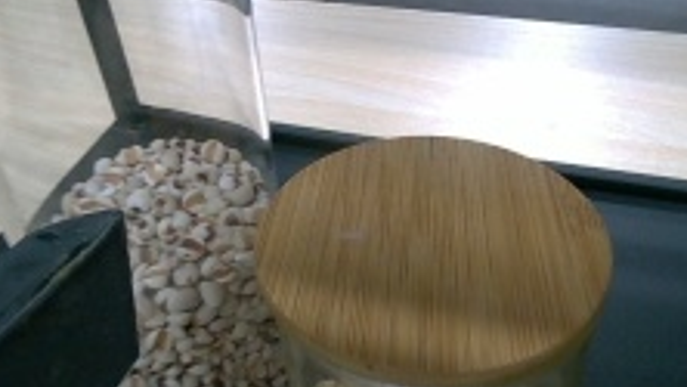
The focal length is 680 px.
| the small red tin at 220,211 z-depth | not found |
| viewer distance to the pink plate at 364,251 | not in this picture |
